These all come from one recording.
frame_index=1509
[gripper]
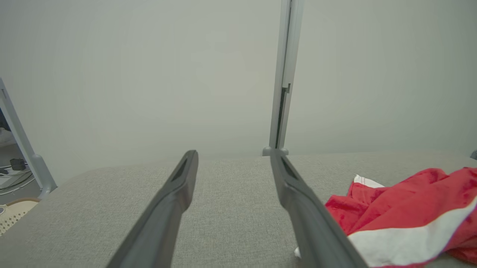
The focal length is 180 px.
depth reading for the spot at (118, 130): 70.8 cm
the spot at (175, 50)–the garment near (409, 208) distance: 70.2 cm
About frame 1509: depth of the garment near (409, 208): 21.9 cm
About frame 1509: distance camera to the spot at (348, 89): 69.8 cm
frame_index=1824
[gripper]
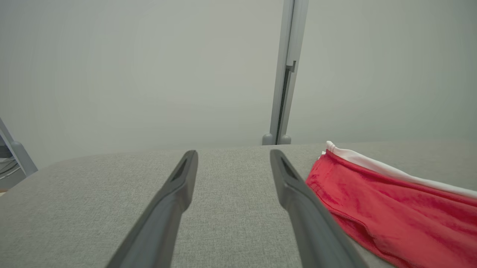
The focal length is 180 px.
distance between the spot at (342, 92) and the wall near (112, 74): 77.8 cm
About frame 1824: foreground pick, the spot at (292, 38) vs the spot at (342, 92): The spot at (292, 38)
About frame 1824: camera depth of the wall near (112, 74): 56.8 cm
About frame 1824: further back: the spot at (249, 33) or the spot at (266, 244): The spot at (249, 33)
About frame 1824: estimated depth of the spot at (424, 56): 58.9 cm
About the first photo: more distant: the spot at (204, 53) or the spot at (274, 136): The spot at (274, 136)
